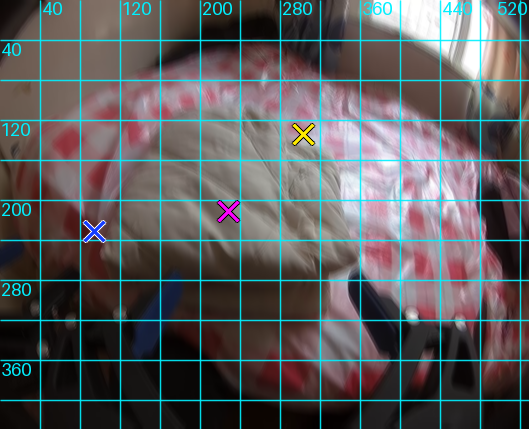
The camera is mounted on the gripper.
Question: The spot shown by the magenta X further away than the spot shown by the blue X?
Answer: no

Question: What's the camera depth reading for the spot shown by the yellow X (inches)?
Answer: 20.9in

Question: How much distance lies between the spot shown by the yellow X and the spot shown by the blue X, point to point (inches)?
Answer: 21.0in

